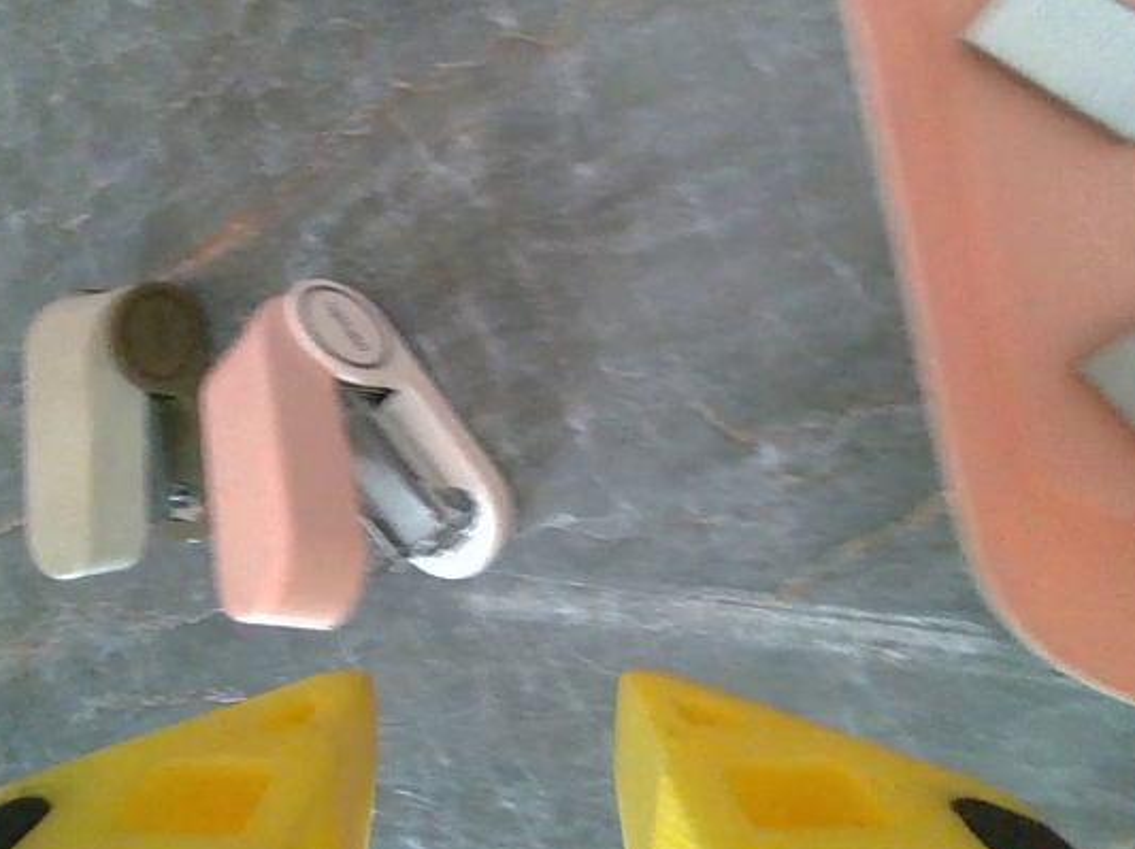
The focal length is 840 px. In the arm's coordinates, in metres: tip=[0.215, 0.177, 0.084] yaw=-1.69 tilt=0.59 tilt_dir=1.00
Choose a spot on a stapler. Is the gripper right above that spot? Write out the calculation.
Stapler: pixel (331, 430)
Spot straight below the gripper: (693, 520)
Gap right in the picture ~ -0.055 m
Gap up in the picture ~ 0.018 m
Picture right, in the arm's axes = (cos(yaw), sin(yaw)) = (cos(-1.69), sin(-1.69)) = (-0.119, -0.993)
Picture up, in the arm's axes = (-sin(yaw), cos(yaw)) = (0.993, -0.119)
Move = gap right * picture right + gap up * picture up = -0.055 * (-0.119, -0.993) + 0.018 * (0.993, -0.119) = (0.024, 0.052) m
New position = tip + move = (0.215, 0.177) + (0.024, 0.052) = (0.239, 0.229) m
Distance to move = sqrt(0.024**2 + 0.052**2) = 0.057 m
Lined up (within 0.02 m)? 0.057 >= 0.02, so no
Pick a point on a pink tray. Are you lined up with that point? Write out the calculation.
Pink tray: pixel (1027, 213)
Spot straight below the gripper: (693, 520)
Gap right in the picture ~ 0.046 m
Gap up in the picture ~ 0.055 m
Picture right, in the arm's axes = (cos(yaw), sin(yaw)) = (cos(-1.69), sin(-1.69)) = (-0.119, -0.993)
Picture up, in the arm's axes = (-sin(yaw), cos(yaw)) = (0.993, -0.119)
Move = gap right * picture right + gap up * picture up = 0.046 * (-0.119, -0.993) + 0.055 * (0.993, -0.119) = (0.049, -0.052) m
New position = tip + move = (0.215, 0.177) + (0.049, -0.052) = (0.264, 0.125) m
Distance to move = sqrt(0.049**2 + (-0.052)**2) = 0.071 m
Lined up (within 0.02 m)? 0.071 >= 0.02, so no
